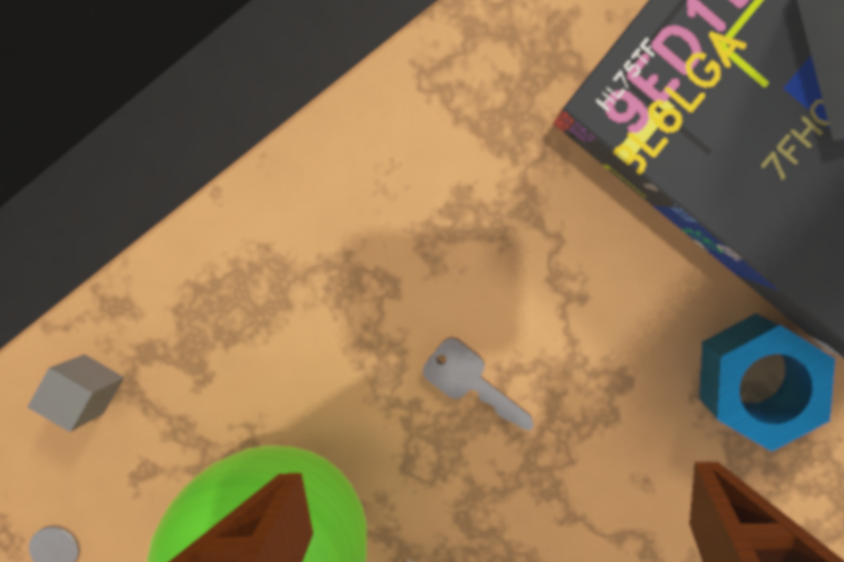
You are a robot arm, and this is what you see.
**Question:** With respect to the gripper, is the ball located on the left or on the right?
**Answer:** Easy: left.

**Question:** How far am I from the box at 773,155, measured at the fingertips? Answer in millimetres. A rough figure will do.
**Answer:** Around 129 millimeters, I'd say.

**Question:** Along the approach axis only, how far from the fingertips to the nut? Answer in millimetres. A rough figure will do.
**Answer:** Close to 104 millimeters.

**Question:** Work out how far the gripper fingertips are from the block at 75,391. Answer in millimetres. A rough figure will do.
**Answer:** 185 millimeters from the fingertips.

